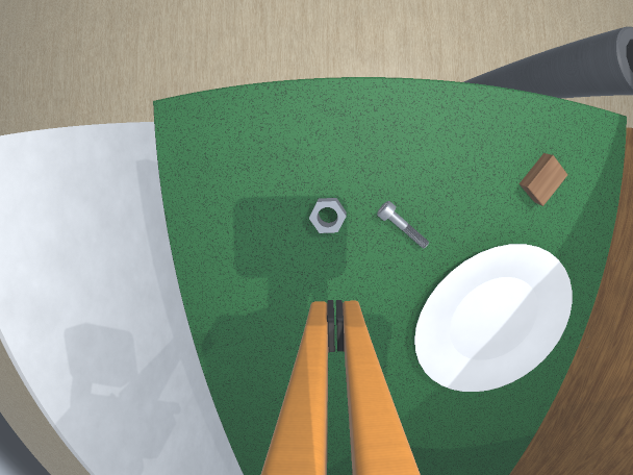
Could you tell me the side and height adjustment to line the gripper up with the block? Report lengths in cm. Return JSON. Count right and up as positive. -> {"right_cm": 22.2, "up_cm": 5.1}
Estimate the straight-line distance from the gripper tips to the bolt. Report lengths in cm. Return JSON. -> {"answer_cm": 21.8}
Robot, how far up or down in your own frame do you need to shift to line up with the plate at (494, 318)? Report lengths in cm. Return JSON. Count up as positive. -> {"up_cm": -12.4}
